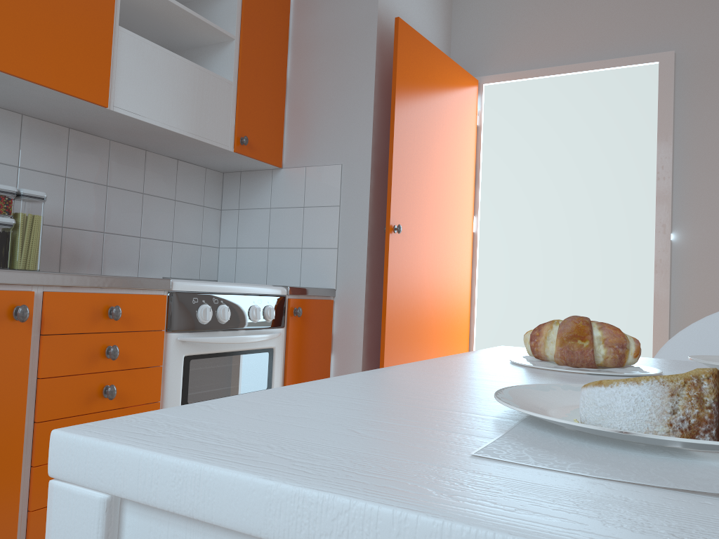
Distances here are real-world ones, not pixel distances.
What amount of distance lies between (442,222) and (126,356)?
1.75 m

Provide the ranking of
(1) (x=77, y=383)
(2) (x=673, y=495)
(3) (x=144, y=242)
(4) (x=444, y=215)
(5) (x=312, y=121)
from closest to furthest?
(2) (x=673, y=495) < (1) (x=77, y=383) < (3) (x=144, y=242) < (5) (x=312, y=121) < (4) (x=444, y=215)

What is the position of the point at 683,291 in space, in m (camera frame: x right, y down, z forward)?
(1.58, 0.13, 2.86)

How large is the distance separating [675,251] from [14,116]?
9.23ft

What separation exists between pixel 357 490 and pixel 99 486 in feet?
0.43

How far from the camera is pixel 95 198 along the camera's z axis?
2.42 meters

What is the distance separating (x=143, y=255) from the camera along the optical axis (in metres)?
2.63

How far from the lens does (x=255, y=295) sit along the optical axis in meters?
2.22

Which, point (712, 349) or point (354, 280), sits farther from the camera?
point (354, 280)

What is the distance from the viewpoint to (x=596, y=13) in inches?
123

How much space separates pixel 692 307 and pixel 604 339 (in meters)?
2.52

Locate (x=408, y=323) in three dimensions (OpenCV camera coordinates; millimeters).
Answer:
(296, 269, 2731)

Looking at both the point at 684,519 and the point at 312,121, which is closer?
the point at 684,519

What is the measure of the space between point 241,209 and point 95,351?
1.47m

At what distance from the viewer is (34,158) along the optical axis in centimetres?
219

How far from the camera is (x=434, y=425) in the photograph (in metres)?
0.36

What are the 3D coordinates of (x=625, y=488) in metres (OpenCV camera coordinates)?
(0.11, 0.09, 0.25)

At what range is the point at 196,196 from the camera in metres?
2.91

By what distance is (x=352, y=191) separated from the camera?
271cm

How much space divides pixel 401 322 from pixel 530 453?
2.40 metres

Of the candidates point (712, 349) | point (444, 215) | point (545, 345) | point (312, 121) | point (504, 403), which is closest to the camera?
point (504, 403)

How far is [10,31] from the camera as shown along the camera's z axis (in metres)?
1.74
